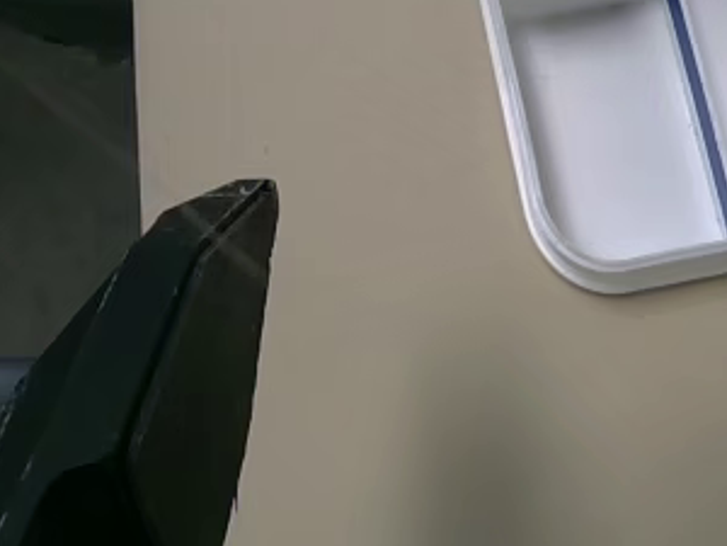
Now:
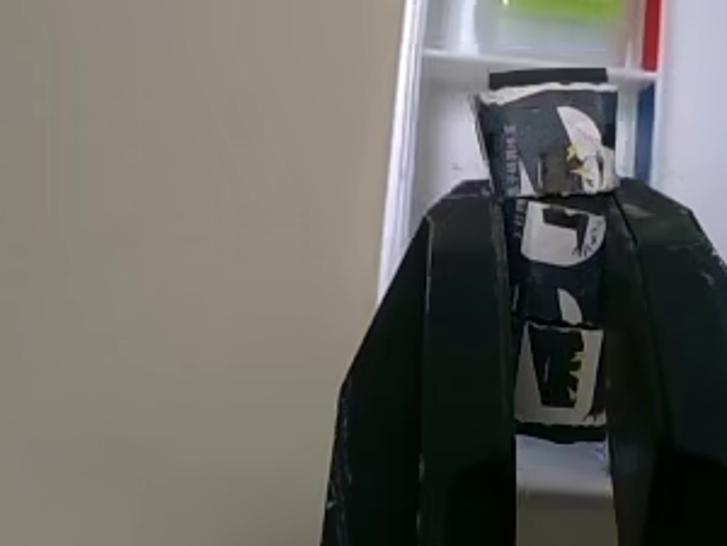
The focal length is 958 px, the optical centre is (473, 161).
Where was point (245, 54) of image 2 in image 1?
[374, 40]
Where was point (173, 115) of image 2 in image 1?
[335, 95]
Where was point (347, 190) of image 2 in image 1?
[474, 110]
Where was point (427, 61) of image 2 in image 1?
out of view
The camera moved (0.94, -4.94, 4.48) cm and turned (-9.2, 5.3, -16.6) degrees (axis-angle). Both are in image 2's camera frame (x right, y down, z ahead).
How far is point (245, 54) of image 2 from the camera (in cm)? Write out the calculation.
Match in image 1: (374, 40)
Lens distortion: small
Corrected for the turn = (374, 40) rotated by (9.2, -5.3, 16.6) degrees = (343, -159)
Parallax in y = -159 - 54 = -213 px
Pixels from centre = -159 - 161 = -320 px
Depth = (focal length * move down - pixels from centre * move ahead) / parallax = (958 * (-4.94) - (-320) * 4.48) / (-213) = (-4732.52 - (-1433.6)) / (-213) = -3298.92 / (-213) = 15.5 cm
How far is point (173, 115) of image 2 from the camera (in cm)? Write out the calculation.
Match in image 1: (335, 95)
Lens distortion: small
Corrected for the turn = (335, 95) rotated by (9.2, -5.3, 16.6) degrees = (288, -115)
Parallax in y = -115 - 115 = -230 px
Pixels from centre = -115 - 161 = -276 px
Depth = (focal length * move down - pixels from centre * move ahead) / parallax = (958 * (-4.94) - (-276) * 4.48) / (-230) = (-4732.52 - (-1236.48)) / (-230) = -3496.04 / (-230) = 15.2 cm
